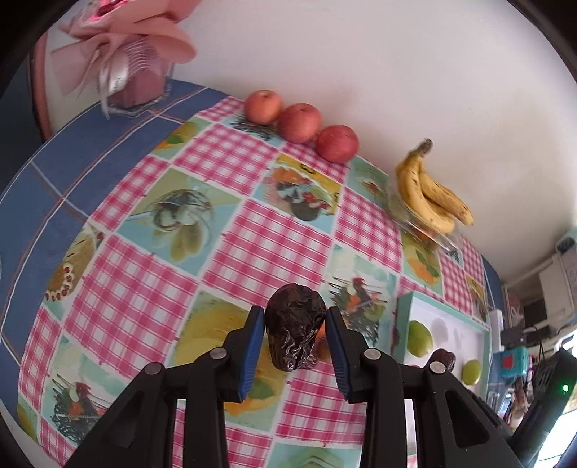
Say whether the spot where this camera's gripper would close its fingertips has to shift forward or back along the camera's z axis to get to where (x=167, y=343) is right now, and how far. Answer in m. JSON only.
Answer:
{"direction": "forward", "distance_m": 0.039}

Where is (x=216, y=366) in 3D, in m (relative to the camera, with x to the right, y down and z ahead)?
(-0.026, 0.039, 0.067)

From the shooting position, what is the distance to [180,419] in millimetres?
140

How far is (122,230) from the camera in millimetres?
193

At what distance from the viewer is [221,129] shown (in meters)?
0.307

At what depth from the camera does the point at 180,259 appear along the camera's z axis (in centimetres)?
20.8

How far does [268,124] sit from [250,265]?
290mm

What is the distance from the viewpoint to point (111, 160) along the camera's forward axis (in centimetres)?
21.7

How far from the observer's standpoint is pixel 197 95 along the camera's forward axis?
1.117 ft

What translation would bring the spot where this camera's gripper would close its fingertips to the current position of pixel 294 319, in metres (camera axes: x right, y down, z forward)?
(0.002, 0.000, -0.018)

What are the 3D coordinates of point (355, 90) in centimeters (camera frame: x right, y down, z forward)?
(11.8, -30.7, 32.2)

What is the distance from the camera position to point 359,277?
279mm

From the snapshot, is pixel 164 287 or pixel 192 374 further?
pixel 164 287

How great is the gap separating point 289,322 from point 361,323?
0.172 metres

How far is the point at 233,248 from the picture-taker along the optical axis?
0.235 m

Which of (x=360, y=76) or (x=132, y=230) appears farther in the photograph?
(x=360, y=76)

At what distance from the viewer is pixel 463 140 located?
312mm

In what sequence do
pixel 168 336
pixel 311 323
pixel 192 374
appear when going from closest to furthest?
pixel 192 374, pixel 311 323, pixel 168 336

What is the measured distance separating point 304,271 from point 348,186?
19.0 centimetres

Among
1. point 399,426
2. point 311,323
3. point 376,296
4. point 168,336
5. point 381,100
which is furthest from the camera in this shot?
point 381,100

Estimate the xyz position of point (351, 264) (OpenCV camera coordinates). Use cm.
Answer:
(7.7, 1.5, 28.2)

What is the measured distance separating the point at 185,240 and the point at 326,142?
0.272 meters

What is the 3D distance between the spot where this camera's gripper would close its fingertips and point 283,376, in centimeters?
10.9

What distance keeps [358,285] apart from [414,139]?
331 millimetres

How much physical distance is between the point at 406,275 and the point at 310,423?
0.248 meters

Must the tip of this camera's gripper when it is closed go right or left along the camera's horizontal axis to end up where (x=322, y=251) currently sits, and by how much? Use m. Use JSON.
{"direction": "right", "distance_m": 0.037}

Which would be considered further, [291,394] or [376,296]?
[376,296]
